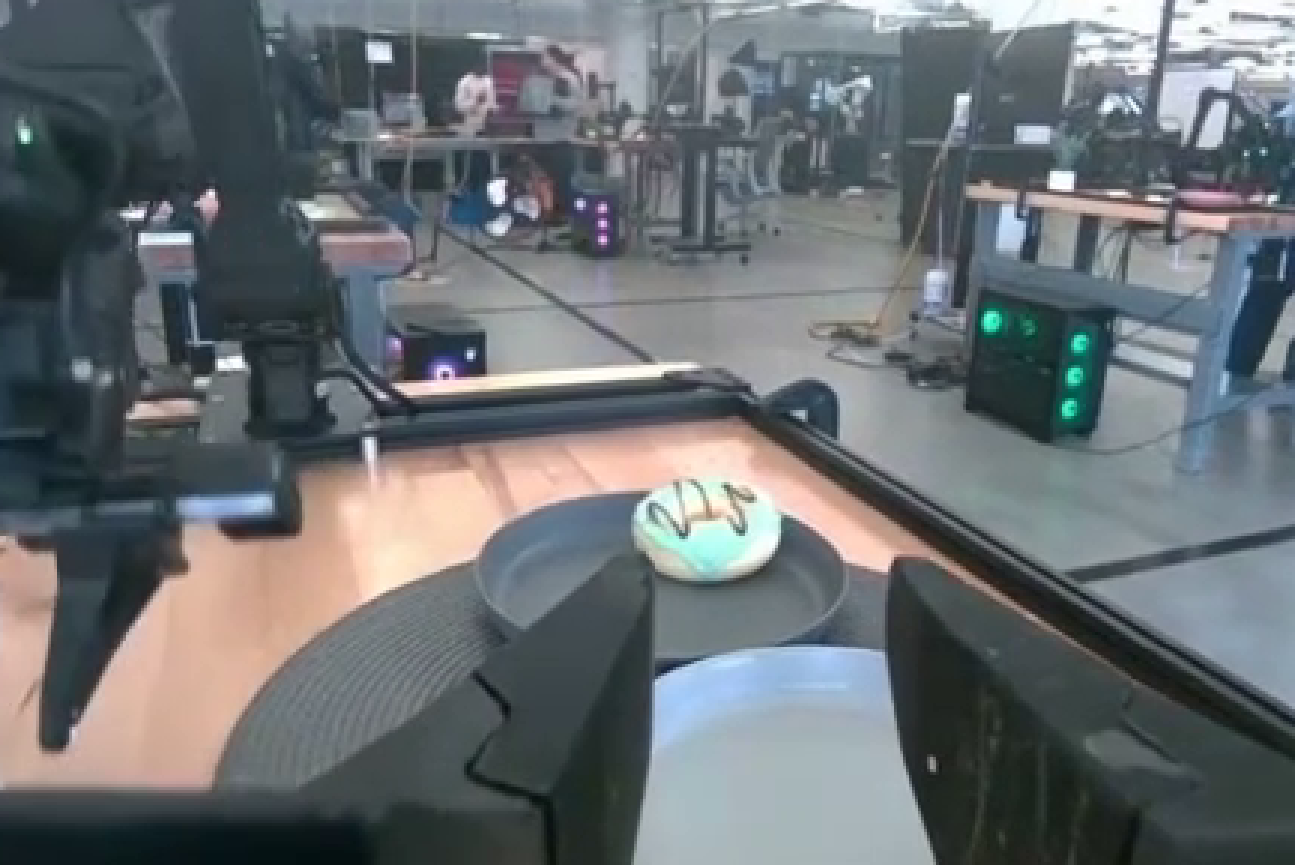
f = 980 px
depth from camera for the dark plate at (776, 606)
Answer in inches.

19.8in

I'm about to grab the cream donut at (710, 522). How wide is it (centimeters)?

7.9cm

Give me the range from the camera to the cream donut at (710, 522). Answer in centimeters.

53.2cm

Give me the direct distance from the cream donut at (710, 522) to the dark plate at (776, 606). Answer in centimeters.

6.0cm

